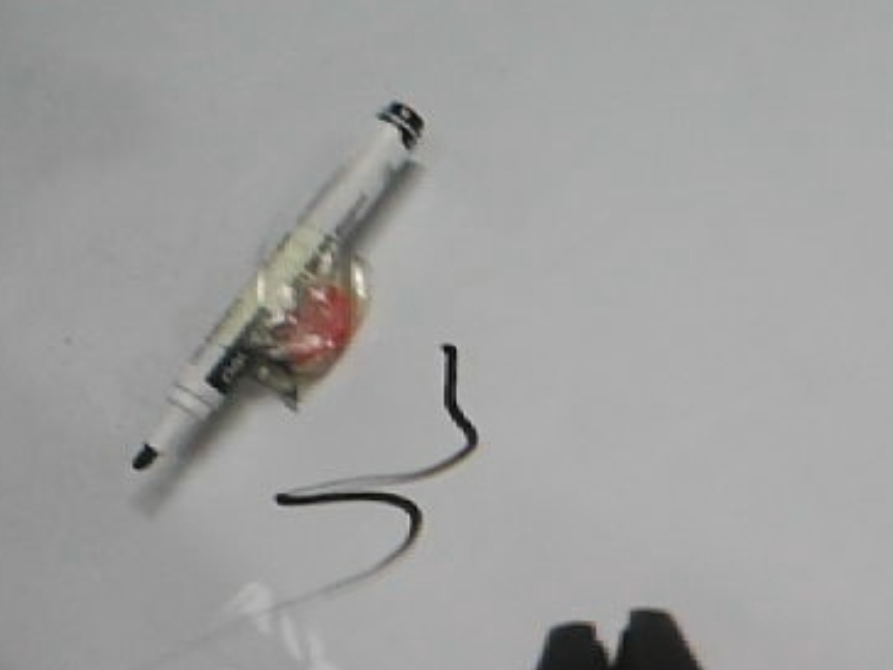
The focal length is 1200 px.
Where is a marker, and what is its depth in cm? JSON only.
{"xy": [226, 357], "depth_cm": 35.3}
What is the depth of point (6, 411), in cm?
39.5
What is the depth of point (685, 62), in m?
0.385
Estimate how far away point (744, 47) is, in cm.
38.1
